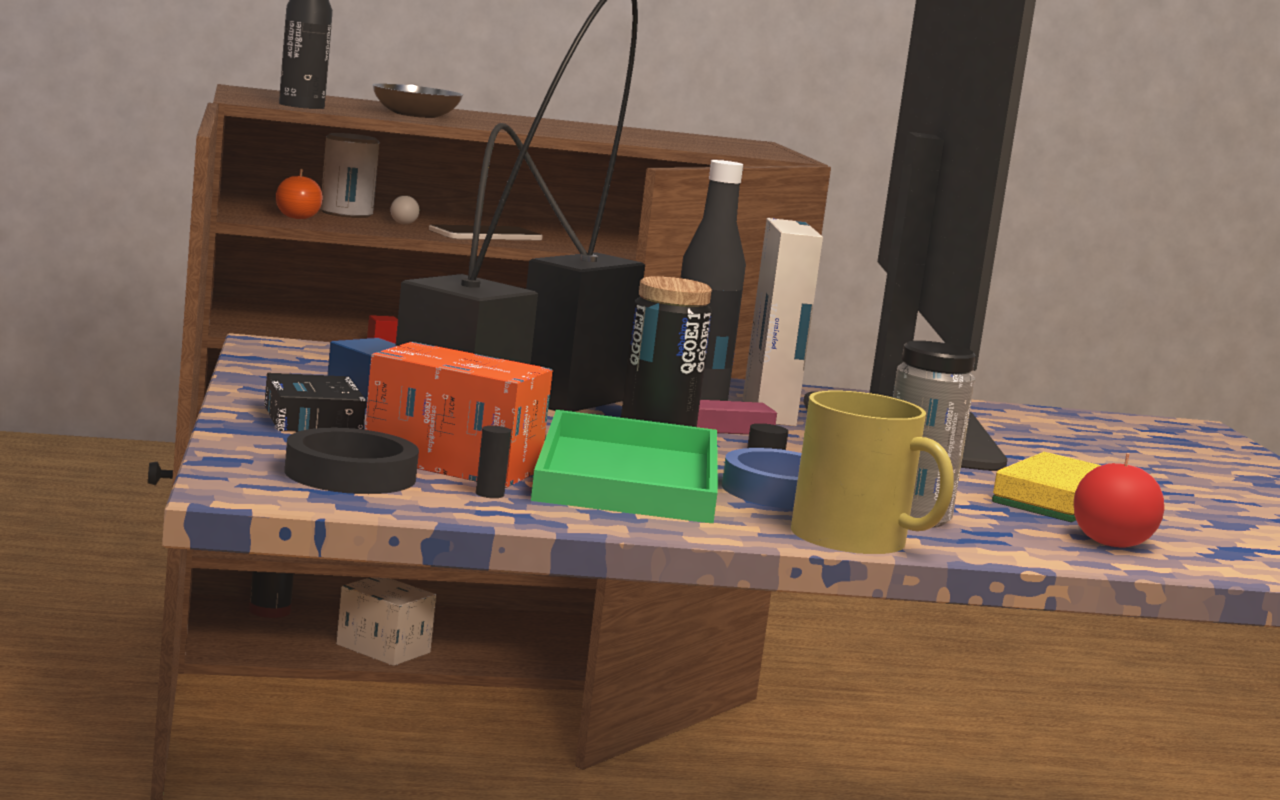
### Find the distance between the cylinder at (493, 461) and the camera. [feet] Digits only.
4.8

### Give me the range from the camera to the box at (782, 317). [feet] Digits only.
5.9

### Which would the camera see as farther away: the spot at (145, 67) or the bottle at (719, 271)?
spot at (145, 67)

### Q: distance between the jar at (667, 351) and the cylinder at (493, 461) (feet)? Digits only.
0.9

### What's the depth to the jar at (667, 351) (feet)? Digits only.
5.5

